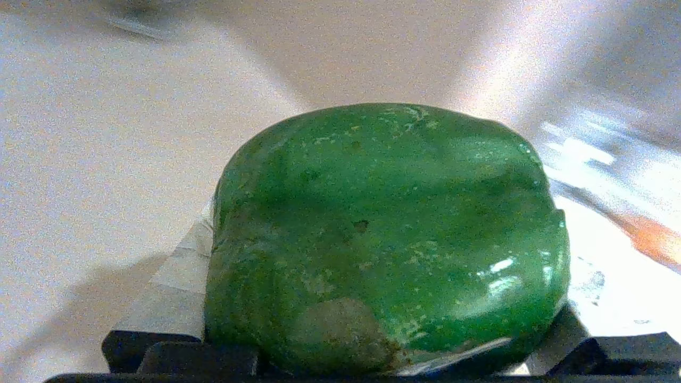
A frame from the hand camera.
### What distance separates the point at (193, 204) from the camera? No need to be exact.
Roughly 0.22 m.

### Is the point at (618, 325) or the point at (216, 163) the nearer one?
The point at (618, 325).

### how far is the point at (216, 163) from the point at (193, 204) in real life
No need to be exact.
Roughly 0.03 m.

